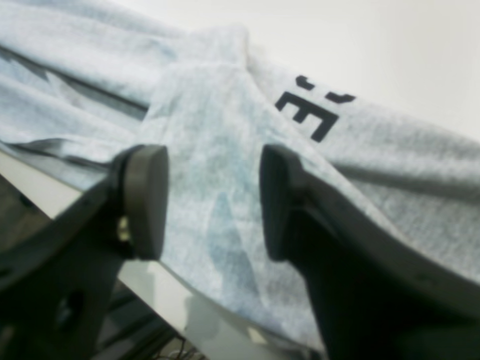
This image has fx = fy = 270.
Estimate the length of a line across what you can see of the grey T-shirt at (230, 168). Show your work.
Physical size ~ 14.0 cm
Edge pixels: (178, 275), (280, 67)
Apparent size = sqrt((280 - 178)**2 + (275 - 67)**2) = 232 px
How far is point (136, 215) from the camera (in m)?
0.08
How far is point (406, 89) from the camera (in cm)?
16.0
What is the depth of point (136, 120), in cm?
22.4
